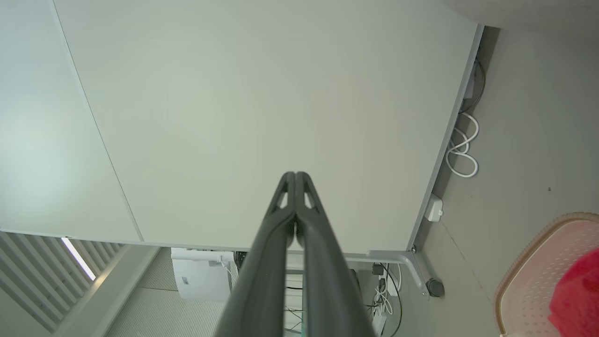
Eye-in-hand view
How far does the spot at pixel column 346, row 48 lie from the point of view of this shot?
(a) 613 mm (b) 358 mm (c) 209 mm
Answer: a
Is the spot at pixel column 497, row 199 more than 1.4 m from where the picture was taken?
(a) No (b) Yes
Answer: a
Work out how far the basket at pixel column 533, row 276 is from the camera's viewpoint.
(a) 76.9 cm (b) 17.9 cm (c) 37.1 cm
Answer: c
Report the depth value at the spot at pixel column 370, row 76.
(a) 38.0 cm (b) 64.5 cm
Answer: b
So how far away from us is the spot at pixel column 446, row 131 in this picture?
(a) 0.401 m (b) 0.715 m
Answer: b
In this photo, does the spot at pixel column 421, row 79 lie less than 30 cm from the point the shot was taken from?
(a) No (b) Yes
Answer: a
